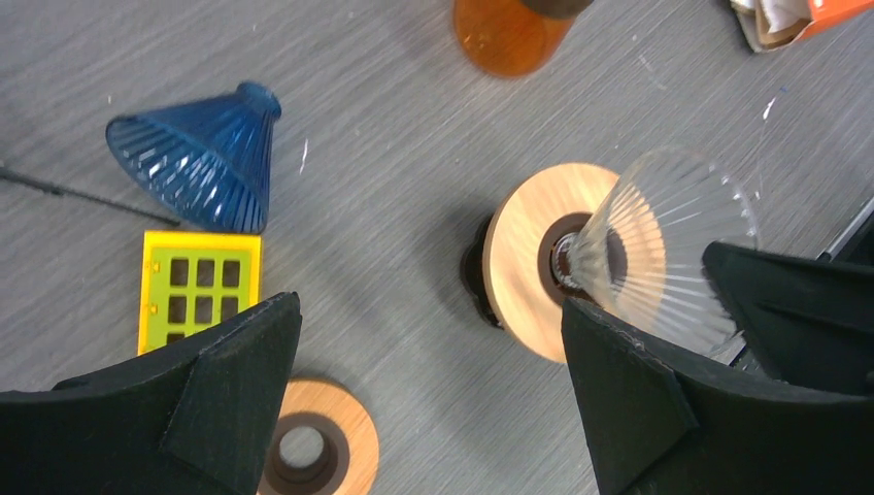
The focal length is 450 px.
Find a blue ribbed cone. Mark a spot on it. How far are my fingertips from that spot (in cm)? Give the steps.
Where the fingertips would meet: pixel (429, 303), depth ≈ 14.9 cm
Blue ribbed cone: pixel (187, 136), depth ≈ 21.5 cm
Ahead = object depth - fingertip depth = 21.5 - 14.9 = 6.6 cm
Right of the fingertips ≈ -11.9 cm
Down from the fingertips ≈ -7.3 cm
Total distance = √(ahead² + right² + down²) = √(6.6² + (-11.9)² + (-7.3)²) = 15.4 cm
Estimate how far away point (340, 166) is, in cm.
32.2
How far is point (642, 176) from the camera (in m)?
0.21
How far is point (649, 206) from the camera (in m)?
0.23
